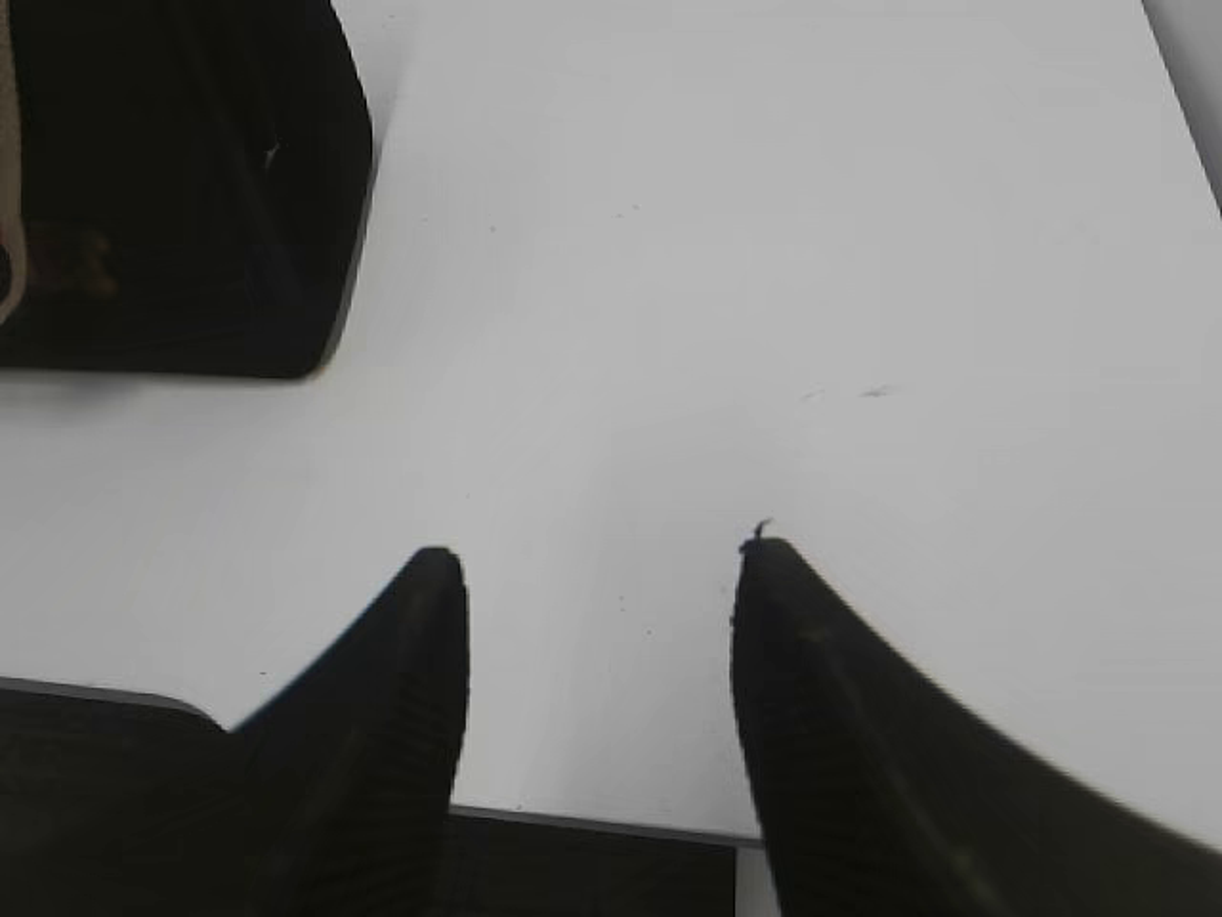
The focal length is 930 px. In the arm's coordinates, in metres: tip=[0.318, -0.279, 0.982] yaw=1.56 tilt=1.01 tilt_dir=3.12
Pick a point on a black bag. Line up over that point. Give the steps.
Black bag: pixel (182, 191)
Where the gripper would land: (586, 875)
Offset right in the image ≈ -0.141 m
Offset up in the image ≈ 0.202 m
Image right, in the arm's axes = (cos(yaw), sin(yaw)) = (cos(1.56), sin(1.56)) = (0.011, 1.000)
Image up, in the arm's axes = (-sin(yaw), cos(yaw)) = (-1.000, 0.011)
Move = offset right · image right + offset up · image up = -0.141 · (0.011, 1.000) + 0.202 · (-1.000, 0.011) = (-0.204, -0.139) m
New position = tip + move = (0.318, -0.279) + (-0.204, -0.139) = (0.114, -0.418) m
Length of the move = √((-0.204)² + (-0.139)²) = 0.247 m
Lined up to begin with (within 0.02 m)? 0.247 ≥ 0.02, so no
